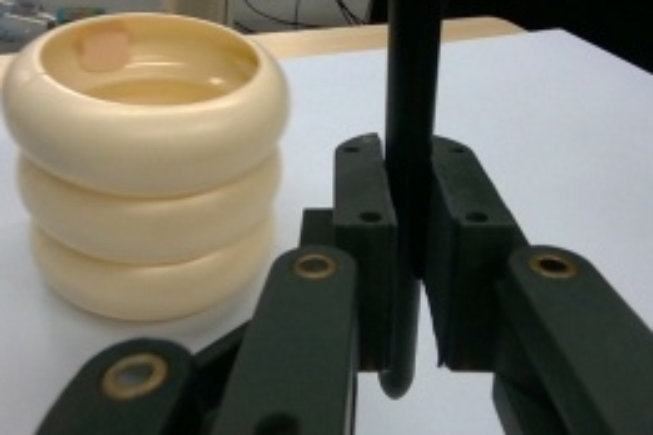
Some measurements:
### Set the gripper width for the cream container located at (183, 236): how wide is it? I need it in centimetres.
approx. 9.4 centimetres

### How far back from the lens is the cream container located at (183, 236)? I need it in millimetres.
approx. 191 millimetres

